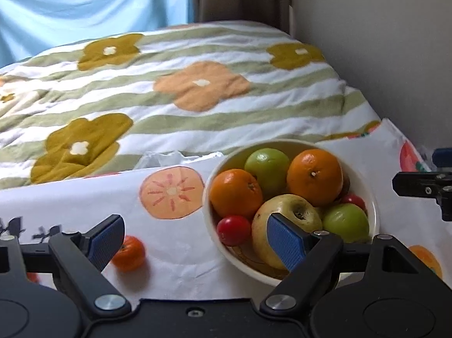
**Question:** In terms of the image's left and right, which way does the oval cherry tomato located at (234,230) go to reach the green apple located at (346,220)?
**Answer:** right

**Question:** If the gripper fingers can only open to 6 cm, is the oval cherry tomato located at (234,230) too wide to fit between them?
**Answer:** no

